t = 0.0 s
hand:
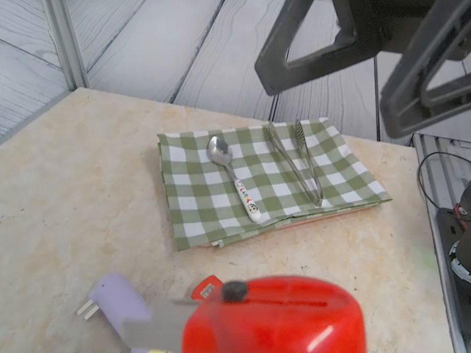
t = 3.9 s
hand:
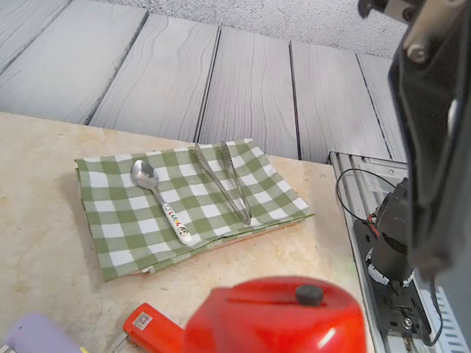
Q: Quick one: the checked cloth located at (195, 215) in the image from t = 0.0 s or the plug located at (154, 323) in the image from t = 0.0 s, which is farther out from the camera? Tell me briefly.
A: The checked cloth, by depth.
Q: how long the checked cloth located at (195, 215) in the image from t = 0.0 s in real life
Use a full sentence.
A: I'd put the checked cloth located at (195, 215) in the image from t = 0.0 s at 31.1 centimeters.
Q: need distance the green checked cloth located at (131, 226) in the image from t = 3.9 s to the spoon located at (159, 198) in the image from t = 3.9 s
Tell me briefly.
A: Straight line: 6.1 centimeters.
